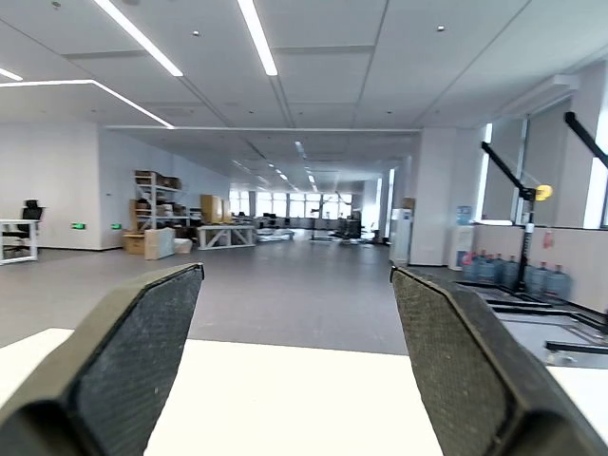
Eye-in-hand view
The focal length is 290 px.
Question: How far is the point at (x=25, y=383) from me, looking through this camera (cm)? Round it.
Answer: 5 cm.

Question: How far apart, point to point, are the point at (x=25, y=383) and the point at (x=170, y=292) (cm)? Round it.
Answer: 4 cm.

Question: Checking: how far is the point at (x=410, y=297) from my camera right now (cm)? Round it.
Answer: 9 cm.

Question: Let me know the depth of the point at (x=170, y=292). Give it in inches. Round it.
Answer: 3 in.

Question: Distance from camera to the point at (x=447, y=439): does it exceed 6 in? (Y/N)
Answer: N.

